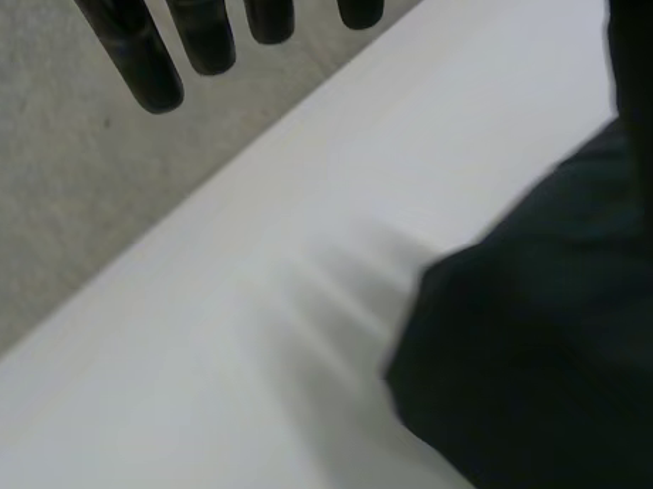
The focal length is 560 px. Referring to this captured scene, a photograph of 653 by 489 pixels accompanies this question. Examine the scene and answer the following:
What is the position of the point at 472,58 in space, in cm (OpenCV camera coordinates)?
(11.0, -14.1, 41.0)

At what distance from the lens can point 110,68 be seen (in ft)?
1.64

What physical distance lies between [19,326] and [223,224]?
23.0 cm

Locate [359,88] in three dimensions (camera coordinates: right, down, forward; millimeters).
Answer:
(31, -144, 509)

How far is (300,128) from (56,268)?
260mm

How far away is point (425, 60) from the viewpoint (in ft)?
1.53

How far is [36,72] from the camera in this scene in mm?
480

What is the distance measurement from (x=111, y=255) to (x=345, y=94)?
271 mm

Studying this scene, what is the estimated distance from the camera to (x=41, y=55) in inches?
18.82

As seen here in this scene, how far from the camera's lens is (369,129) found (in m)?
0.43

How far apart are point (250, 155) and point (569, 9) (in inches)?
12.27

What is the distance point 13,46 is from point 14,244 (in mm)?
170

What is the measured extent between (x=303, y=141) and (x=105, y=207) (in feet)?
0.65

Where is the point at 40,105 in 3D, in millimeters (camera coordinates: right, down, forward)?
(-242, -119, 488)

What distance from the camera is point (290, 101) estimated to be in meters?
0.57

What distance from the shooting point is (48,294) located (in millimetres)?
538

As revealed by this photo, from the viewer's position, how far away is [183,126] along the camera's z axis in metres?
0.54

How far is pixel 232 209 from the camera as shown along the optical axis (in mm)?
478
